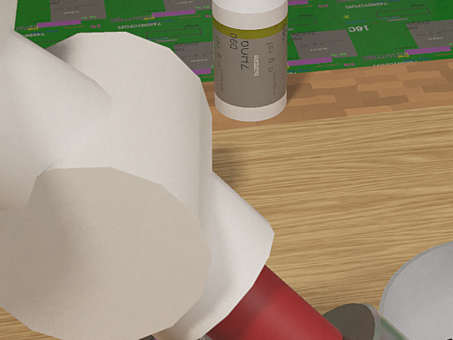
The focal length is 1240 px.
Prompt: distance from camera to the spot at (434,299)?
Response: roughly 85.6 centimeters

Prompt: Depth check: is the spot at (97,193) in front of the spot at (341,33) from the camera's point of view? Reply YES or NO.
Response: YES

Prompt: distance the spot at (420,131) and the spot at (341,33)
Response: roughly 146.9 centimeters

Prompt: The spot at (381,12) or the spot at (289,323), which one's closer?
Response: the spot at (289,323)

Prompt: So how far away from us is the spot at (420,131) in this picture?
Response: roughly 110.8 centimeters

